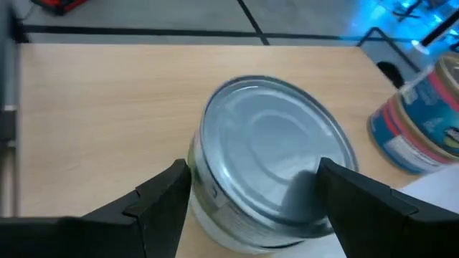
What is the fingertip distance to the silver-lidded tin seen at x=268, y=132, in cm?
Approx. 2.1 centimeters.

